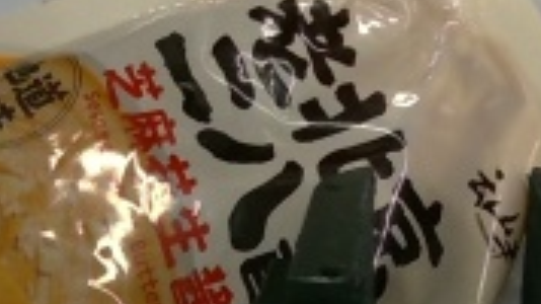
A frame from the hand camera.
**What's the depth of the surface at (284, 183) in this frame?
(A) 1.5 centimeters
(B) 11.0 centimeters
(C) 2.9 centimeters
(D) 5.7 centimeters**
B

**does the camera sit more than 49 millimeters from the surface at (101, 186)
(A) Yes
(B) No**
A

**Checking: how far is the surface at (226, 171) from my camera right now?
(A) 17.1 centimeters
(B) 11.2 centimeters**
B

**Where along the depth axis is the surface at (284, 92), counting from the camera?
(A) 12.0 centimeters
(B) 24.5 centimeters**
A

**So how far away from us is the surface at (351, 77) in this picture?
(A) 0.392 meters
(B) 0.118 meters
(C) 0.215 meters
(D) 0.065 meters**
B

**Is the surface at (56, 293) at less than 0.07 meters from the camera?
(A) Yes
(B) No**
B

